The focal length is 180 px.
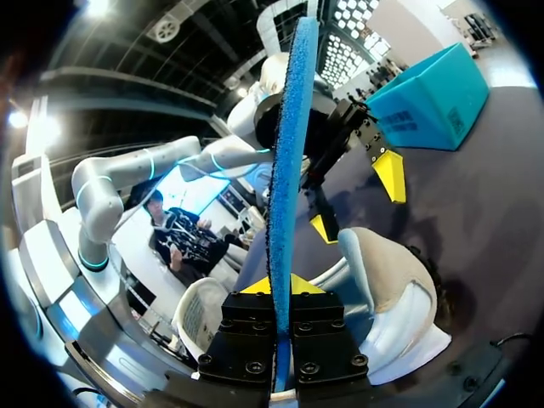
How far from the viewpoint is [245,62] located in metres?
4.306

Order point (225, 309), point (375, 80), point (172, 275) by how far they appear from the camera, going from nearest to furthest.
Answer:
1. point (225, 309)
2. point (172, 275)
3. point (375, 80)

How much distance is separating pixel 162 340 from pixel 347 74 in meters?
8.369

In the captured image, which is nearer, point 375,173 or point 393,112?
point 393,112

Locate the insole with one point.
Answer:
(289, 170)

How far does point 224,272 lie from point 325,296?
1.539 metres

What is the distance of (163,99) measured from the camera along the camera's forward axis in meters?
3.550

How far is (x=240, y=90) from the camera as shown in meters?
5.204

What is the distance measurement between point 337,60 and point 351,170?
692.1 cm

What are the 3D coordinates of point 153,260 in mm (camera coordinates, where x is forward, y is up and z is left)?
(2292, -849, 2155)

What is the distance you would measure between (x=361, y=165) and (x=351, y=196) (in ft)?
0.523

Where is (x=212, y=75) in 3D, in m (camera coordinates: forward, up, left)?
(4.153, 4.236, 2.276)

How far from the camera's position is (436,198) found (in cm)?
18.2

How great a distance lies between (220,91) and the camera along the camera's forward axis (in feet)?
16.379

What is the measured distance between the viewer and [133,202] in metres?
2.698

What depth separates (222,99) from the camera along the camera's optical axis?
539.3 centimetres

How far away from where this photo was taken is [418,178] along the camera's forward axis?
242 mm

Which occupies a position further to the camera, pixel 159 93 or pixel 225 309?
pixel 159 93
